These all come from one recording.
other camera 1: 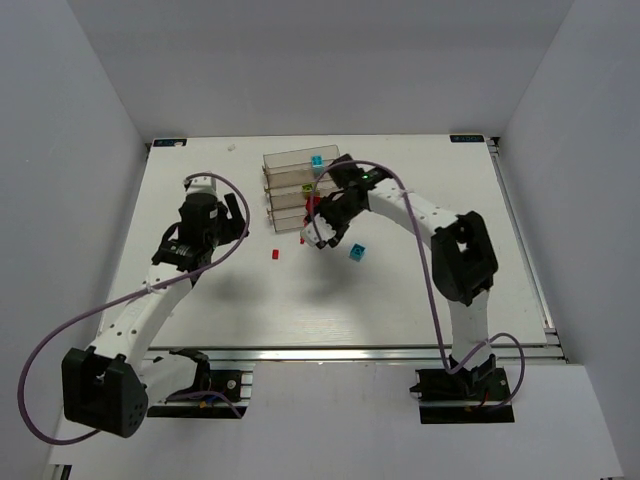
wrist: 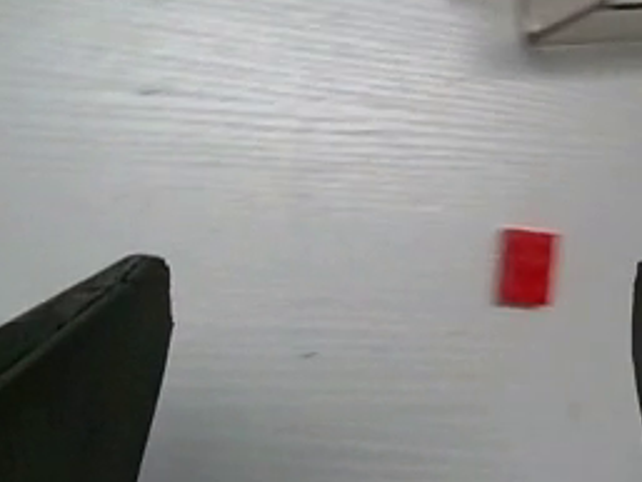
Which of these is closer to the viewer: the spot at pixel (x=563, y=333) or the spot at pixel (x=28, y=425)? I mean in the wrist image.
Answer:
The spot at pixel (x=28, y=425).
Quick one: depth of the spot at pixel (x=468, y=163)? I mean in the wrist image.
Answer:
0.321 metres.
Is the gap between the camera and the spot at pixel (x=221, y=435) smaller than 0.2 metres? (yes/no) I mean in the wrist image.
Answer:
No.
